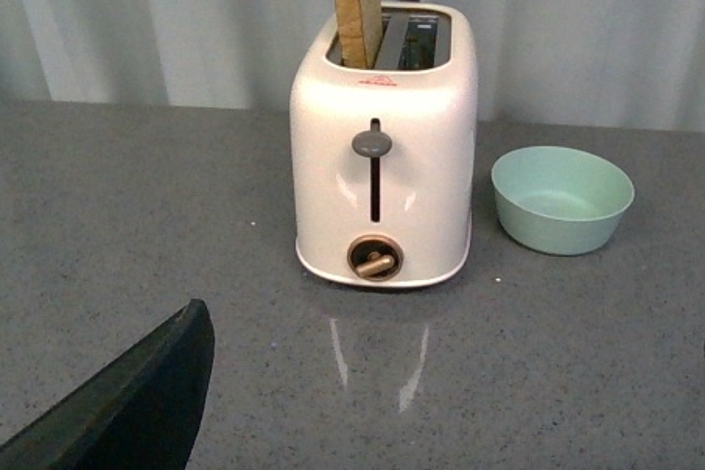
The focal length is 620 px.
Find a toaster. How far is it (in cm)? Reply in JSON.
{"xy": [380, 136], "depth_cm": 37.4}
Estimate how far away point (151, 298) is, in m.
0.461
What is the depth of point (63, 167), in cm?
62.8
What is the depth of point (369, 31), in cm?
46.0
